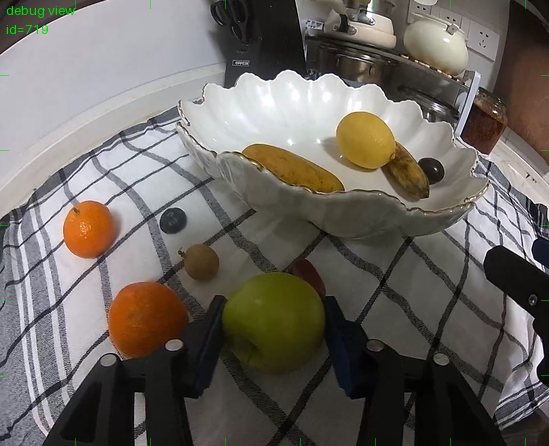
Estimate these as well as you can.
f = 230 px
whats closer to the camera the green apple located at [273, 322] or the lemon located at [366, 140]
The green apple
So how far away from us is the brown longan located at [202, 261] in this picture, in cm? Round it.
Approx. 13 cm
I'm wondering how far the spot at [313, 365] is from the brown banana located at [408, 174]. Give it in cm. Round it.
Approx. 17 cm
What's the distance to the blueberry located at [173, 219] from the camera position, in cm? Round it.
Approx. 16 cm
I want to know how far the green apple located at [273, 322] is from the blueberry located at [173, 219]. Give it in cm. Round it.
Approx. 12 cm
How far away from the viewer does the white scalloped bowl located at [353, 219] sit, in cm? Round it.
Approx. 11 cm
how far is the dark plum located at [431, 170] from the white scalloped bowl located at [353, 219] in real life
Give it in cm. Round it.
Approx. 15 cm
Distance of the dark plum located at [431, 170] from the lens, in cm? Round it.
Approx. 19 cm
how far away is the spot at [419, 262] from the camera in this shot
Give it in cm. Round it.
Approx. 16 cm
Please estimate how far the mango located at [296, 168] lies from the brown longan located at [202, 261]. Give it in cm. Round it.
Approx. 8 cm
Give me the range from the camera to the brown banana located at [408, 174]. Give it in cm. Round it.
Approx. 18 cm
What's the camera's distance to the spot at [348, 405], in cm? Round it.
Approx. 9 cm
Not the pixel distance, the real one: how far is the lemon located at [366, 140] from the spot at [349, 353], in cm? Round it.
Approx. 18 cm
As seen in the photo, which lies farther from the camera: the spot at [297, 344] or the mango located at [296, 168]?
The mango located at [296, 168]
